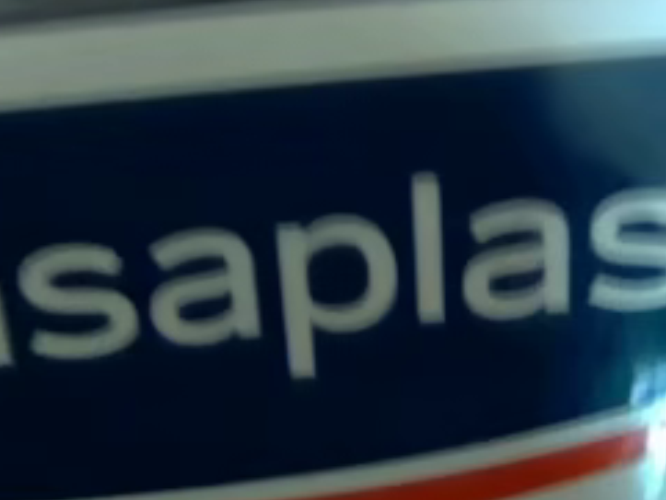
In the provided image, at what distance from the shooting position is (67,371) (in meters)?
0.05

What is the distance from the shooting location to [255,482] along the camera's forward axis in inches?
2.06

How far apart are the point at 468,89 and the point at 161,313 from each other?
2.0cm

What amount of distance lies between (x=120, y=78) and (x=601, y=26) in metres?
0.03

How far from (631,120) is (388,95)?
0.56 inches

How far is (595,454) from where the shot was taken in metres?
0.06

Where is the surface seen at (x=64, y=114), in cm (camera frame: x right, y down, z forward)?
(-1.4, -0.7, 4.6)

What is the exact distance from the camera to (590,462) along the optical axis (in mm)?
56

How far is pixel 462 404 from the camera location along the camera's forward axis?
0.175 feet

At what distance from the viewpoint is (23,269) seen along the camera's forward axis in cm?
4.7

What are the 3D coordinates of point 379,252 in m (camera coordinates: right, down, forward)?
(0.003, 0.000, 0.050)

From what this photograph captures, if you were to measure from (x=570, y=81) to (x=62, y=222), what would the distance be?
2.8cm

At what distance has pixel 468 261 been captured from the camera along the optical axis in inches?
2.01

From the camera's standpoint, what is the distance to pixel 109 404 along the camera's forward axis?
0.163 feet

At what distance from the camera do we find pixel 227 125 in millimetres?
47

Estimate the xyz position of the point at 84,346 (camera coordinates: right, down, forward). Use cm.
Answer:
(-1.4, 0.5, 4.9)

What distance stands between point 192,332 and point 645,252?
0.088ft
